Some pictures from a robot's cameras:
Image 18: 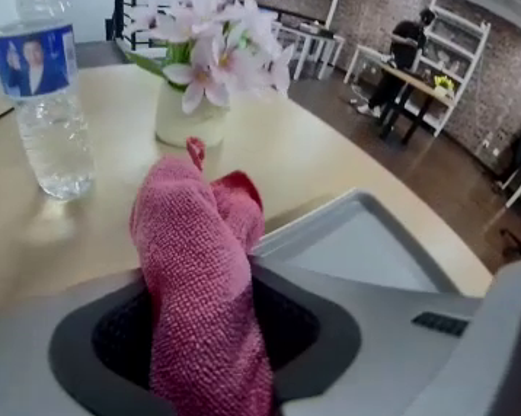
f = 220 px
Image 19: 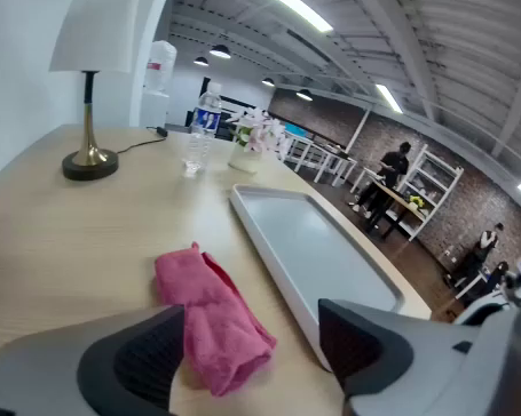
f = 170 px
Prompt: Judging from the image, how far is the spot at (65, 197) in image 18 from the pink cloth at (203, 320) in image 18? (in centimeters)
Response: 19.4 centimetres

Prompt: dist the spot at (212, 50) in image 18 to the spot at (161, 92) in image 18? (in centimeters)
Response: 11.4 centimetres

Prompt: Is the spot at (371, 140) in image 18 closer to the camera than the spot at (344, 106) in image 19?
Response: yes

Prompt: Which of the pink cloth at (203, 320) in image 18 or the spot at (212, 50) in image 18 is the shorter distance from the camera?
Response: the pink cloth at (203, 320) in image 18

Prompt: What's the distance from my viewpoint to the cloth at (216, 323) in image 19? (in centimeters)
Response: 13.2 centimetres

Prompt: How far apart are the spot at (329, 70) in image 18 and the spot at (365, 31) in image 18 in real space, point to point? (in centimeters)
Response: 117.2 centimetres

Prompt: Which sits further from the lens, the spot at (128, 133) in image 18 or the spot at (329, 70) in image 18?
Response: the spot at (329, 70) in image 18

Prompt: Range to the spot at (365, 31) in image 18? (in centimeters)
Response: 356.6 centimetres

